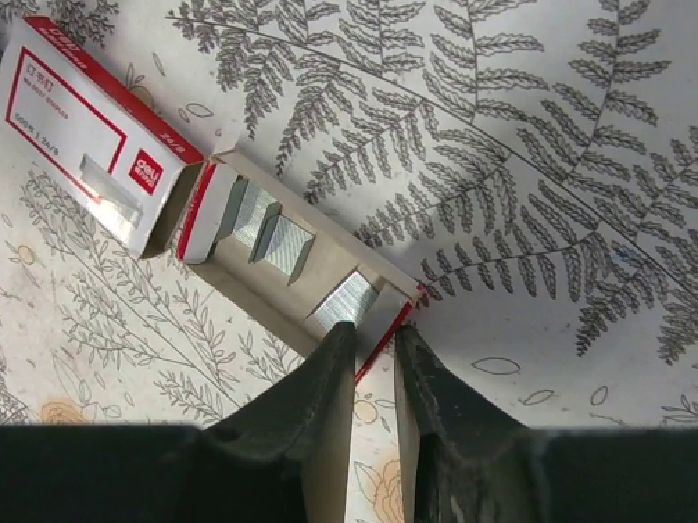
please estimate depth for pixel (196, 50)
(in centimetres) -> about 15.2 centimetres
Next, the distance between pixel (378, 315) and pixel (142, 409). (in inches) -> about 4.9 inches
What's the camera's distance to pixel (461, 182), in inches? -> about 5.1 inches
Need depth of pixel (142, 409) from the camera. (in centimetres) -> about 21.8 centimetres
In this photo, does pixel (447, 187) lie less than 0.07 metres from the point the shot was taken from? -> nope
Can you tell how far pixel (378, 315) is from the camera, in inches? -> about 5.6 inches
